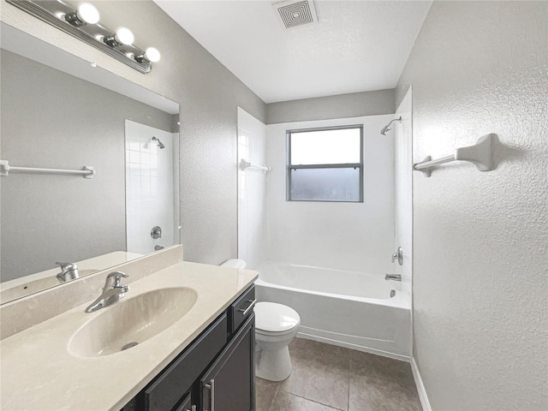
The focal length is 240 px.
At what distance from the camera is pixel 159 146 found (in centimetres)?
149

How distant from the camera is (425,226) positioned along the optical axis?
5.09ft

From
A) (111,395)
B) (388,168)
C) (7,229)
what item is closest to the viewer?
(111,395)

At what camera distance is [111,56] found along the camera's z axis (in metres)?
1.18

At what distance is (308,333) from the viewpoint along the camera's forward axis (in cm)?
225

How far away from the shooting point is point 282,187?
3.20 meters

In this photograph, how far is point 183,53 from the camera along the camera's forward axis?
1678 mm

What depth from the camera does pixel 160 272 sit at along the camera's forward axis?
1.40 m

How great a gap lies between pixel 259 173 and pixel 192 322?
2.31 meters

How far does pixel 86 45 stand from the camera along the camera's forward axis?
42.4 inches

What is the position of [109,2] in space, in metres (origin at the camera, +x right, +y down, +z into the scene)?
(-0.80, -0.99, 1.17)

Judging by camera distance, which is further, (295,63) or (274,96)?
(274,96)

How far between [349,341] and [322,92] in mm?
2630

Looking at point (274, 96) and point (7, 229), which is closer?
point (7, 229)

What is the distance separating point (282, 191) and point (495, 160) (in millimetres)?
2493

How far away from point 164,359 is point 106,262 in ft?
2.34

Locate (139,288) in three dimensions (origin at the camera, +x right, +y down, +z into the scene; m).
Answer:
(-0.66, 0.41, 1.18)

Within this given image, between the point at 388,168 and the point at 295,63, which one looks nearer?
the point at 295,63

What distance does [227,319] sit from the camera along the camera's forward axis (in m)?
1.06

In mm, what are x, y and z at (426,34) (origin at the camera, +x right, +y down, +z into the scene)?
(974, -1089, 1528)

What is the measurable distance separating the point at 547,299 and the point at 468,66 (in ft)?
2.92

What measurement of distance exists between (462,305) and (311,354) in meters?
1.41

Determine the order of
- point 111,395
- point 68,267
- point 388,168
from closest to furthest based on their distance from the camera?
1. point 111,395
2. point 68,267
3. point 388,168
